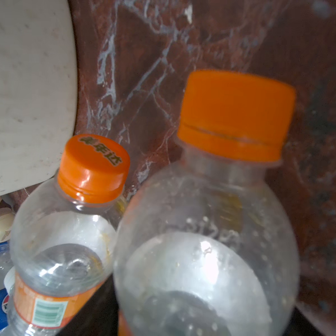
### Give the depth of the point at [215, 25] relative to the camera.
about 8.1 cm

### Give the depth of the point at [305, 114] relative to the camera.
about 6.8 cm

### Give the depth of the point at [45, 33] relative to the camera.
about 12.1 cm

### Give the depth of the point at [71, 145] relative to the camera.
about 9.1 cm

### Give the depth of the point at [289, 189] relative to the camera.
about 7.6 cm

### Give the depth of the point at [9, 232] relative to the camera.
about 26.6 cm

